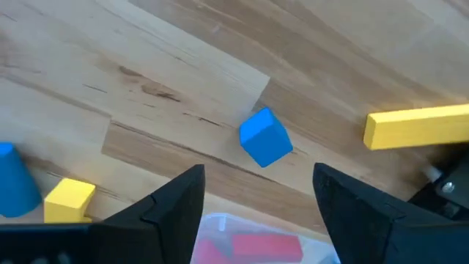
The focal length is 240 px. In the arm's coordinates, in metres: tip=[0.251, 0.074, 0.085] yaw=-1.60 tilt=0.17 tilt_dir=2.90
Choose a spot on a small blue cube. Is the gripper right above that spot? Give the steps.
Small blue cube: pixel (265, 137)
Spot straight below the gripper: (256, 95)
Error right in the image ~ 0.007 m
Error up in the image ~ -0.021 m
Image right, in the arm's axes = (cos(yaw), sin(yaw)) = (cos(-1.60), sin(-1.60)) = (-0.029, -1.000)
Image up, in the arm's axes = (-sin(yaw), cos(yaw)) = (1.000, -0.029)
Move = error right * image right + error up * image up = 0.007 * (-0.029, -1.000) + (-0.021) * (1.000, -0.029) = (-0.021, -0.006) m
Target = tip + move = (0.251, 0.074) + (-0.021, -0.006) = (0.230, 0.068) m
Distance to move = sqrt((-0.021)**2 + (-0.006)**2) = 0.022 m
Lined up (within 0.02 m)? 0.022 >= 0.02, so no
